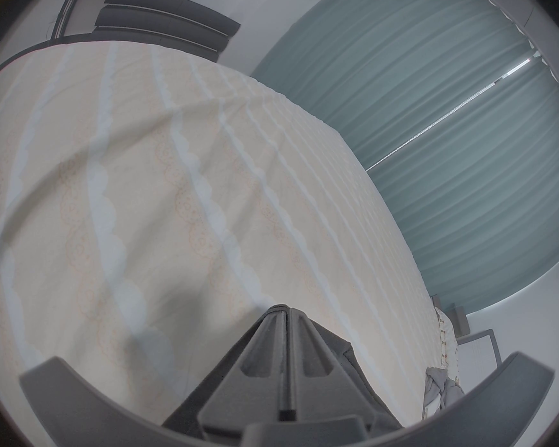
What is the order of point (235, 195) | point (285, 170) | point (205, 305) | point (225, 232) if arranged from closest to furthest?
point (205, 305), point (225, 232), point (235, 195), point (285, 170)

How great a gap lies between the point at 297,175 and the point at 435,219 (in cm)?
135.9

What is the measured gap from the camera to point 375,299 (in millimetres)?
246

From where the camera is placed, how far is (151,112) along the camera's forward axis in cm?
12.5

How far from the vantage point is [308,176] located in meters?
0.285

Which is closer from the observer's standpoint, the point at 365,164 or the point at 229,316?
the point at 229,316

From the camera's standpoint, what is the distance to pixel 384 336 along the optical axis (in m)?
0.214

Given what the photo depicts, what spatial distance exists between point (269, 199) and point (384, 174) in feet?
4.270

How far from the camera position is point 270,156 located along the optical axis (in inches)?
9.05

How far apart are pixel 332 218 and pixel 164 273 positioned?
24.2cm

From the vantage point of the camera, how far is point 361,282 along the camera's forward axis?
237mm

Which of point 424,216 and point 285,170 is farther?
point 424,216

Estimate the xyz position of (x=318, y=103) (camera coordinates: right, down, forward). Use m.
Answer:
(0.337, -1.076, 1.273)

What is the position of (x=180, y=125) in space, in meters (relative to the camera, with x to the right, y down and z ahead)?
(-0.104, -0.102, 0.144)

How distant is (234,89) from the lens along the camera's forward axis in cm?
27.6

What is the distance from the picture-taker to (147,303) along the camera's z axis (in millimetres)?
72

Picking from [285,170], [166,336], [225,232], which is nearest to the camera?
[166,336]

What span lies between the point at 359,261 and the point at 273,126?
300 millimetres

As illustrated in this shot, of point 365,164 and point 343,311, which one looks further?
point 365,164

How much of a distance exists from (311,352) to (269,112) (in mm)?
409

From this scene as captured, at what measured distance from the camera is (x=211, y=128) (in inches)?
6.90

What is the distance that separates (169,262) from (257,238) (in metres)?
0.076

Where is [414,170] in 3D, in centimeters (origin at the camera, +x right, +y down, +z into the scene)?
(99.3, -39.9, 98.0)
